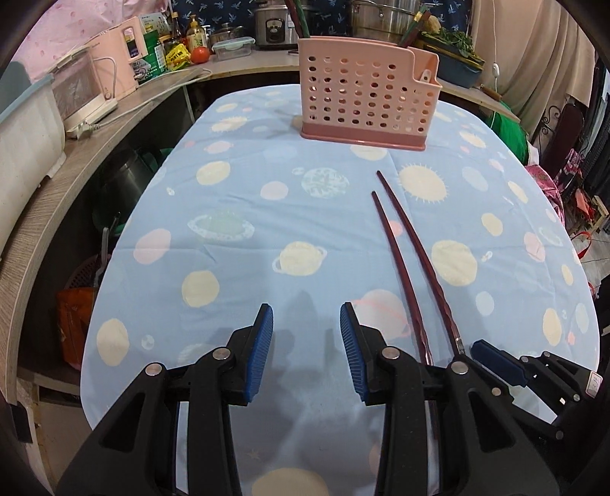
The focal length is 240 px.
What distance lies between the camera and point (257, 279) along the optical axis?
0.186 metres

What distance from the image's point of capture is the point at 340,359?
0.493 ft

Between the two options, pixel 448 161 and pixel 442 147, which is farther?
pixel 442 147

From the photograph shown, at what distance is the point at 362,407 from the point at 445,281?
127 millimetres

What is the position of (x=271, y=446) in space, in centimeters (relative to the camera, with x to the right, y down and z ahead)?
(-2.3, 13.4, 11.4)

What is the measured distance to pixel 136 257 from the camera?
199 millimetres

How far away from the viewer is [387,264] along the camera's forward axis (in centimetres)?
19.1

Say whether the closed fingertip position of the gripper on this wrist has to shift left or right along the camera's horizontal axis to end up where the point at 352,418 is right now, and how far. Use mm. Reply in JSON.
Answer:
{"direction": "right", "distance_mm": 32}

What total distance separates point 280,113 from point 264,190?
20.6 centimetres

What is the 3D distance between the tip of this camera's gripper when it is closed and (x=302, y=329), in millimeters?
41

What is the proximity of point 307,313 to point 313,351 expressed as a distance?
2.9cm

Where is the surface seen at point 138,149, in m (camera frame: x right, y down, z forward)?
(-0.433, -0.255, 0.455)

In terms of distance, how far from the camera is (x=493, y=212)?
224 mm

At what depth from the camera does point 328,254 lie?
0.652 feet

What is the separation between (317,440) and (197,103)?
2.840 feet

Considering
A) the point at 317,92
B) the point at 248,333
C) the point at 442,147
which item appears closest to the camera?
the point at 248,333

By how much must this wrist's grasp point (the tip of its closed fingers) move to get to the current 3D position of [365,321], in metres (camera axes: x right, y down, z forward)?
(0.045, 0.020, 0.035)

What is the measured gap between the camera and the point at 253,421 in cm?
12.5

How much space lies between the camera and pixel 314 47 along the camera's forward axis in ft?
0.643

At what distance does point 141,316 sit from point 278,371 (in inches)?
5.14

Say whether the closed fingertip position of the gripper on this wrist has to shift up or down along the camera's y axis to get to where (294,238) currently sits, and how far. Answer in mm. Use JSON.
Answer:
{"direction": "up", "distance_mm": 43}

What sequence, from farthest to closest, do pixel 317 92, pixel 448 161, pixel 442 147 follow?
1. pixel 442 147
2. pixel 448 161
3. pixel 317 92

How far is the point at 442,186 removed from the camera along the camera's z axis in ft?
0.811

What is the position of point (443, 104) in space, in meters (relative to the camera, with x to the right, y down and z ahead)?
(0.350, -0.363, 0.438)

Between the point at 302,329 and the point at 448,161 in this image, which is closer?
the point at 302,329

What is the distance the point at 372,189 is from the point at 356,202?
2.9cm

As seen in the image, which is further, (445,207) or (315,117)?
(315,117)
